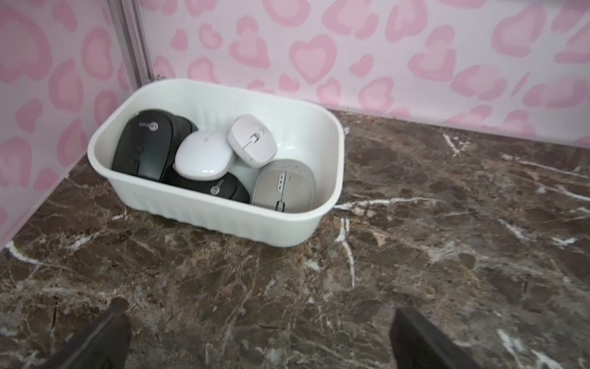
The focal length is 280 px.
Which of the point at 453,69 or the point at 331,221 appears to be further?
the point at 453,69

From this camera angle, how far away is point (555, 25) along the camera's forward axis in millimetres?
379

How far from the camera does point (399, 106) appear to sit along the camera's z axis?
0.462 metres

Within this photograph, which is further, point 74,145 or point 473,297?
point 74,145

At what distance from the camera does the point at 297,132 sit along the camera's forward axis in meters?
0.356

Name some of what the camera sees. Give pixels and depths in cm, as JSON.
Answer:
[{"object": "grey mouse", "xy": [284, 184], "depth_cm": 28.4}, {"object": "black mouse", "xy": [147, 144], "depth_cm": 27.4}, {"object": "white storage box", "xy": [215, 219], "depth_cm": 25.4}, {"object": "small white mouse", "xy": [252, 140], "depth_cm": 28.4}]

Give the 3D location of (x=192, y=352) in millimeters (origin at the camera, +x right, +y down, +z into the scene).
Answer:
(-80, 120, 214)

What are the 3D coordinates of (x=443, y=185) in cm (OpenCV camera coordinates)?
(17.9, 0.0, 37.2)

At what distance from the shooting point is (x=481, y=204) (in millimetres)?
359

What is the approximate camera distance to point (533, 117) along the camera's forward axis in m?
0.457

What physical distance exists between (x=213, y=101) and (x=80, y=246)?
21.2cm

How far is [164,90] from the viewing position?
1.072ft

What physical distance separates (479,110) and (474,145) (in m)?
0.061

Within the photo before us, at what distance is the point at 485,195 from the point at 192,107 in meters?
0.381

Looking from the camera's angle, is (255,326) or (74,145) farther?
(74,145)

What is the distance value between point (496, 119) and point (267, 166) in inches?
14.95

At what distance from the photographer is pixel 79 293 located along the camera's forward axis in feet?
0.735

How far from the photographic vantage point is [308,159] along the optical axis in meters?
0.362
